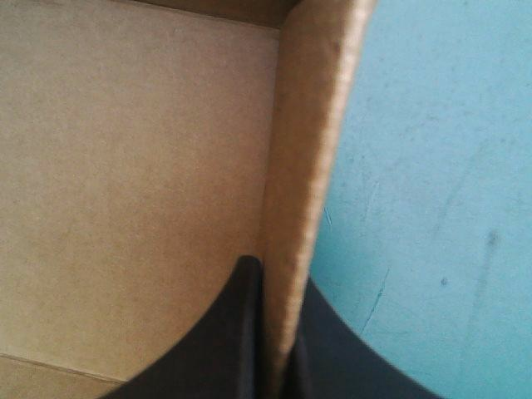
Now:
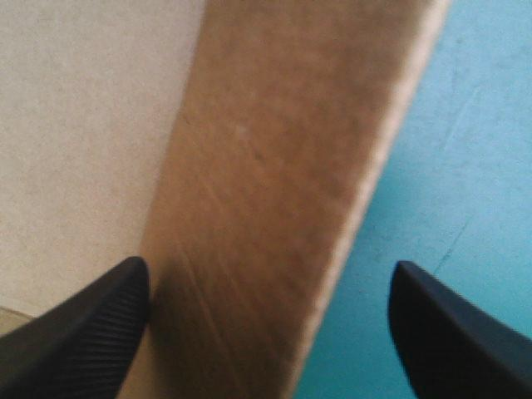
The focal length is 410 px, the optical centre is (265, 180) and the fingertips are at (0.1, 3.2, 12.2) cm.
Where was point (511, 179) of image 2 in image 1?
[410, 238]
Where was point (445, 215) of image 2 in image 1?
[374, 265]
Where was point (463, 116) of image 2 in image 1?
[373, 200]
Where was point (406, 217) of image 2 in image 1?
[349, 268]
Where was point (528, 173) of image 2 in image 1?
[419, 233]
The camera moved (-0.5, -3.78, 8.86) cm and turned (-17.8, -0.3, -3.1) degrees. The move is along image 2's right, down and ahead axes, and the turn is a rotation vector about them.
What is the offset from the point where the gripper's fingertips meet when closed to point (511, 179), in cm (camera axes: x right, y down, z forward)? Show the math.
In image 1: (410, 238)
Lens distortion: small
With the camera's turn undone = (410, 238) rotated by (17.8, 0.3, 3.1) degrees = (413, 118)
Parallax in x = 413 − 511 = -98 px
Pixels from centre = 413 − 265 = 148 px
Depth = (focal length × move right − pixels from centre × move ahead) / parallax = (410 × (-0.5) − 148 × 8.86) / (-98) = (-205 − 1311.28) / (-98) = -1516.28 / (-98) = 15.5 cm
Right of the camera = (x − centre x) × depth / focal length = (511 − 265) × 15.5 / 410 = 9.3 cm
Down from the camera = (y − centre y) × depth / focal length = (179 − 180) × 15.5 / 410 = 0.0 cm
Offset = (right, down, depth) − fingertips = (9.3, 0.0, 15.5) − (0.1, 3.2, 12.2) = (9.2, -3.2, 3.3) cm
Is that point where the fingertips would close? no
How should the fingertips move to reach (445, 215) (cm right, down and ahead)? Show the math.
In image 1: (374, 265)
Lens distortion: small
With the camera's turn undone = (374, 265) rotated by (17.8, 0.3, 3.1) degrees = (373, 142)
Parallax in y = 142 − 215 = -73 px
Pixels from centre = 142 − 180 = -38 px
Depth = (focal length × move down − pixels from centre × move ahead) / parallax = (410 × (-3.78) − (-38) × 8.86) / (-73) = (-1549.8 − (-336.68)) / (-73) = -1213.12 / (-73) = 16.6 cm
Right of the camera = (x − centre x) × depth / focal length = (445 − 265) × 16.6 / 410 = 7.3 cm
Down from the camera = (y − centre y) × depth / focal length = (215 − 180) × 16.6 / 410 = 1.4 cm
Offset = (right, down, depth) − fingertips = (7.3, 1.4, 16.6) − (0.1, 3.2, 12.2) = (7.2, -1.8, 4.4) cm
Is that point where the fingertips would close? no
